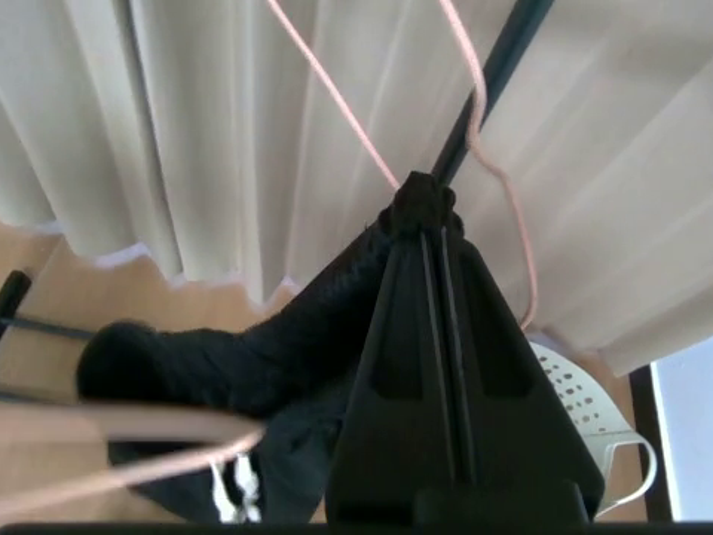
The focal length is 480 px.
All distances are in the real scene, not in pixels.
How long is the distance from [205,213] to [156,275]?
1.002 feet

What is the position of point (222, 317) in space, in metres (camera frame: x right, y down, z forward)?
(-0.331, 0.124, 1.220)

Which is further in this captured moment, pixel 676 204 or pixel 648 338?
pixel 648 338

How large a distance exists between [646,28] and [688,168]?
0.269m

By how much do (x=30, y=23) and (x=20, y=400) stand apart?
748 mm

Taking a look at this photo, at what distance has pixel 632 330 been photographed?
1133 millimetres

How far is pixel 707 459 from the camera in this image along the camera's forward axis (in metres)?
0.948

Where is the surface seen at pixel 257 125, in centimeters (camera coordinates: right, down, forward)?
(-16.0, -23.5, 80.1)

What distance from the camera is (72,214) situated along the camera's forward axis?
1.089 metres

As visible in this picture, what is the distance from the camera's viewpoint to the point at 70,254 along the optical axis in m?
1.196

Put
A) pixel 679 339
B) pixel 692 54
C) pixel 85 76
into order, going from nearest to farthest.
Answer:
pixel 692 54
pixel 85 76
pixel 679 339

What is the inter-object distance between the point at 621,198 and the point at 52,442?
1197mm

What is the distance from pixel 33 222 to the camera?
3.702 ft

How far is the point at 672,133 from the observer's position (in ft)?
2.114

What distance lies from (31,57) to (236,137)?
301 mm

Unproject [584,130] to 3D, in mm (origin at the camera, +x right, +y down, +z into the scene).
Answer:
(340, -205, 678)

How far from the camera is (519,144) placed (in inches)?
29.00

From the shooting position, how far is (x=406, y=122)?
2.497 ft

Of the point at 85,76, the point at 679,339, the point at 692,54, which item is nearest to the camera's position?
the point at 692,54

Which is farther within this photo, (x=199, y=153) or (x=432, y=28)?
(x=199, y=153)

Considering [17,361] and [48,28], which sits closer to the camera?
[48,28]

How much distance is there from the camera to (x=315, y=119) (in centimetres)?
79.5
